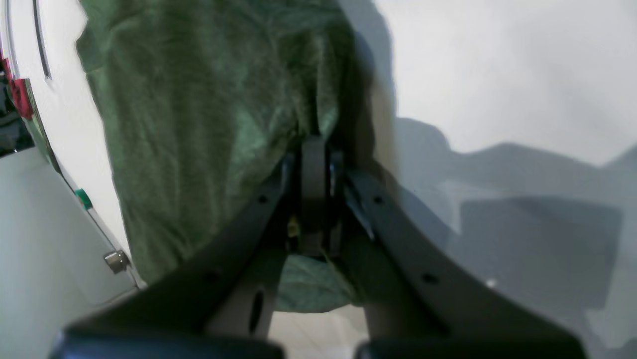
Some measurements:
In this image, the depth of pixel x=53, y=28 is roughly 33.9 cm.
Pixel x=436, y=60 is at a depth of 8.8 cm.
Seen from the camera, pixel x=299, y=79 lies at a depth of 10.8 cm.
